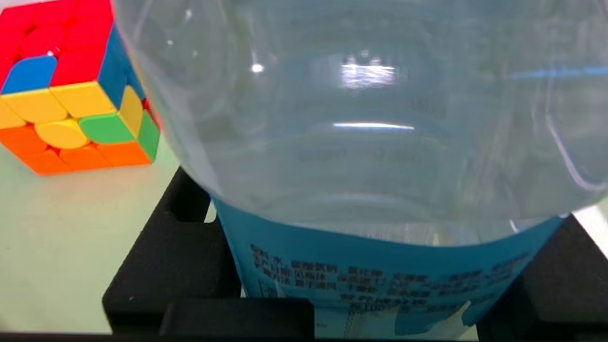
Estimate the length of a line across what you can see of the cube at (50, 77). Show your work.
Physical span ≈ 7.4 cm
Opposite edges: (39, 3), (65, 172)
Span in the image = √((65 - 39)² + (172 - 3)²) = 171 px
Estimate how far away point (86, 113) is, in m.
0.167
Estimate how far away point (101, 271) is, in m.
0.169
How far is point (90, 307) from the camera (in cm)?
16.1
